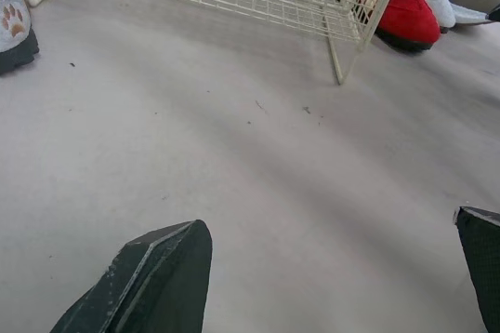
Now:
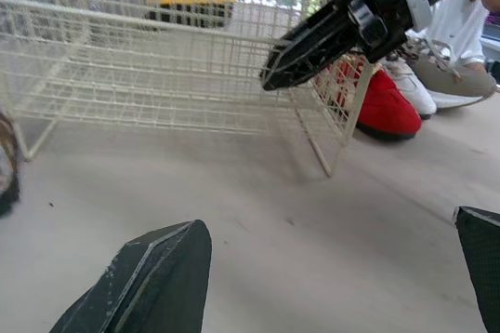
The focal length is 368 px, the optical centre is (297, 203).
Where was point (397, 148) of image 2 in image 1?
[412, 58]
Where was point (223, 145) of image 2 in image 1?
[242, 29]
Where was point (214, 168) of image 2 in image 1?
[233, 51]
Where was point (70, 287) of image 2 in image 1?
[103, 143]
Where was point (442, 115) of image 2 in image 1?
[460, 31]
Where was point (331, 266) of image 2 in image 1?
[347, 155]
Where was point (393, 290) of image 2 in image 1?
[403, 183]
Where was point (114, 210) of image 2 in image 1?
[137, 78]
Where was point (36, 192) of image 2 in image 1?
[55, 49]
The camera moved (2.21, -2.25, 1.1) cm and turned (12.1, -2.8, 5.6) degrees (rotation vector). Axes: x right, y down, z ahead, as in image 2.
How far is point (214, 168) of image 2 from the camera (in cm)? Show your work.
Match in image 1: (233, 51)
Lens distortion: small
Corrected for the turn = (233, 51) rotated by (-12.1, 2.8, -5.6) degrees = (245, 142)
Shift in x = 245 − 214 = 31 px
Pixels from centre = 245 − 297 = -52 px
Depth = (focal length × move right − pixels from centre × move ahead) ÷ shift = (368 × 2.21 − (-52) × 1.1) ÷ 31 = (813.28 − (-57.2)) ÷ 31 = 870.48 ÷ 31 = 28.1 cm
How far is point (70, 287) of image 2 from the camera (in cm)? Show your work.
Match in image 1: (103, 143)
Lens distortion: small
Corrected for the turn = (103, 143) rotated by (-12.1, 2.8, -5.6) degrees = (126, 239)
Shift in x = 126 − 70 = 56 px
Pixels from centre = 126 − 297 = -171 px
Depth = (focal length × move right − pixels from centre × move ahead) ÷ shift = (368 × 2.21 − (-171) × 1.1) ÷ 56 = (813.28 − (-188.1)) ÷ 56 = 1001.38 ÷ 56 = 17.9 cm
